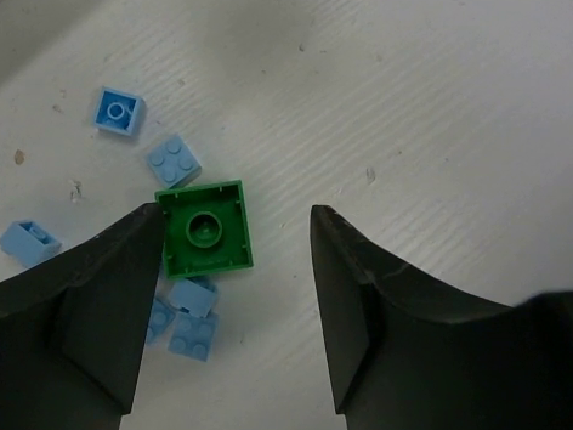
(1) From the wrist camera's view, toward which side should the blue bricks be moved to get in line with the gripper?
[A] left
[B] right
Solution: [B]
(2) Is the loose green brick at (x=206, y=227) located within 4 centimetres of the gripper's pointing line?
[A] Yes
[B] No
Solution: [A]
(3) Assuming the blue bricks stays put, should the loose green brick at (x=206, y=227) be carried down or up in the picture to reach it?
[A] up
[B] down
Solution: [A]
